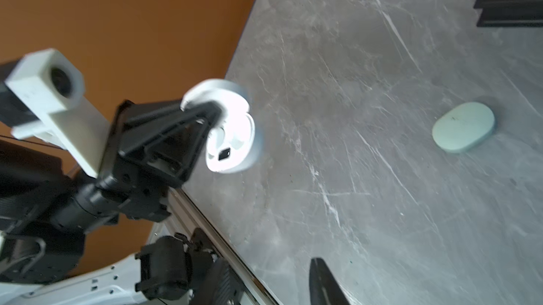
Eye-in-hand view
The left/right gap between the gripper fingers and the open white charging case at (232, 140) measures 0.025 m left.
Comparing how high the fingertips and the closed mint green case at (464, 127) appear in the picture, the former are lower.
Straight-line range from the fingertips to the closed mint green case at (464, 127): 0.285 m.
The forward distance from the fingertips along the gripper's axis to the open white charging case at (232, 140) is 0.101 m.
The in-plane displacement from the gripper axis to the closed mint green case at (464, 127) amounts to 0.218 m right and 0.034 m down.
